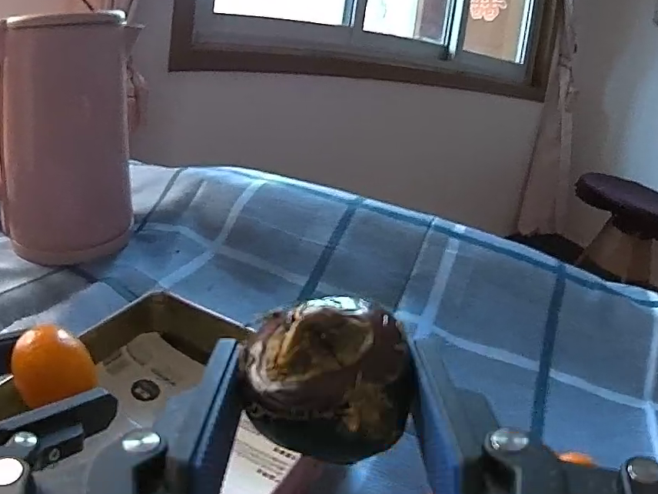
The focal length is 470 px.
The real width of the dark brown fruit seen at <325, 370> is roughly 1.6 inches.
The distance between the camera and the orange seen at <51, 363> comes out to 6.0 inches.
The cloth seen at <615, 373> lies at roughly 12.8 inches from the camera.
